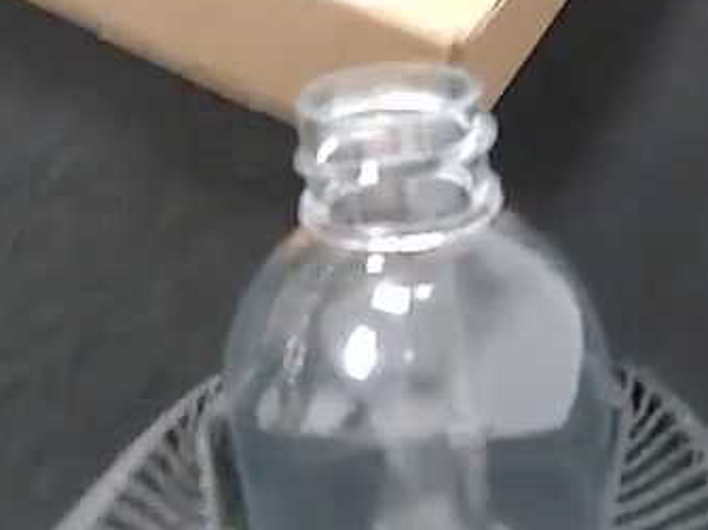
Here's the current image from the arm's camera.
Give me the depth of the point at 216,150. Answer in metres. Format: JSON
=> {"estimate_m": 0.241}
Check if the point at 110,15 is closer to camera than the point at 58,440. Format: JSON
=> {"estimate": false}
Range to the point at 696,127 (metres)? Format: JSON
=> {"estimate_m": 0.244}
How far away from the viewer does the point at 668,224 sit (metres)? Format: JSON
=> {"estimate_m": 0.228}
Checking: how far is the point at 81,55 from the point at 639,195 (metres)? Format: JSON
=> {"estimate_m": 0.149}
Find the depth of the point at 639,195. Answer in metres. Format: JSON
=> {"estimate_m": 0.233}
